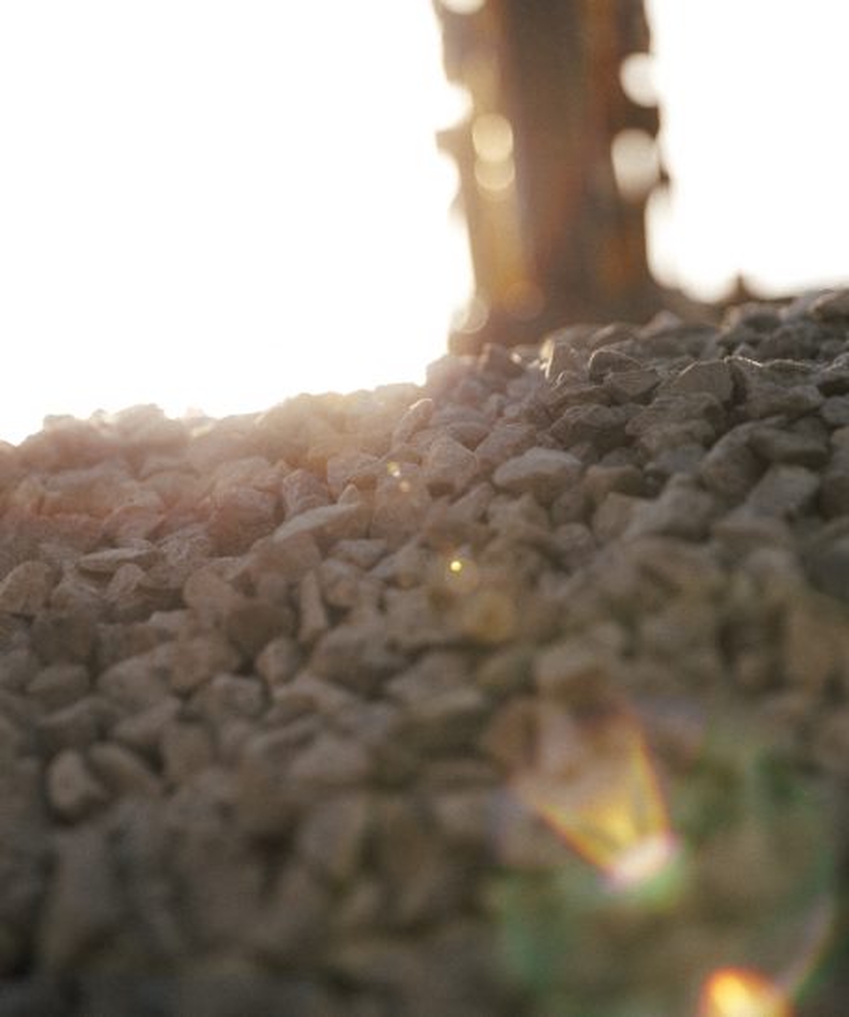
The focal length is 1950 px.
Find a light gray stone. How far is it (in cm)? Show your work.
Pixel: (539, 474)
Opposite edges: (492, 477), (579, 468)
Span in the image = sqrt((579 - 492)^2 + (477 - 468)^2) = 87 px
Physical span: about 2.2 cm
Depth = focal length * physical span / span in the image = 1950 * 2.2 / 87 = 49.3 cm
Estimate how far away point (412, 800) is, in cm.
39.5
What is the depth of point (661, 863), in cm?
38.2
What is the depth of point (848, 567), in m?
0.423
